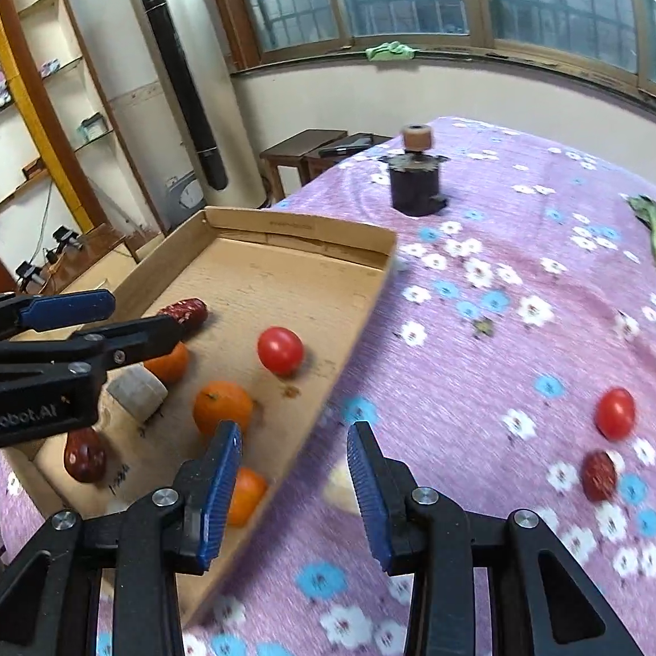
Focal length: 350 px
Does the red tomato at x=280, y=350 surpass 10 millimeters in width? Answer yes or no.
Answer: yes
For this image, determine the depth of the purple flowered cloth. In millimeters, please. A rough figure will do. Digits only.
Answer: 267
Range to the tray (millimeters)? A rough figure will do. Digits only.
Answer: 294
